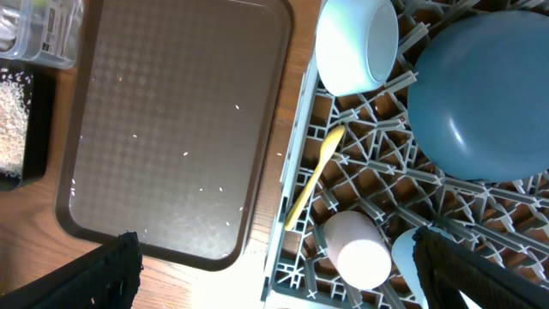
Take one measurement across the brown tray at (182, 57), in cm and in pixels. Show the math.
True span ≈ 30.2 cm
Opposite edges: (74, 101), (266, 139)
Span in the image = √((266 − 74)² + (139 − 101)²) = 196 px
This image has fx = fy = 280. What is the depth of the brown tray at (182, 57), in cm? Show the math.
Distance = focal length × true span ÷ span in the image = 280 × 30.2 ÷ 196 = 43.1 cm
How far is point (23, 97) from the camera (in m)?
0.427
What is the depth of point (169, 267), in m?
0.427
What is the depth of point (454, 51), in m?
0.293
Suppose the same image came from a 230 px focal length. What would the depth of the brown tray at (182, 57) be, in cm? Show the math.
Distance = focal length × true span ÷ span in the image = 230 × 30.2 ÷ 196 = 35.4 cm
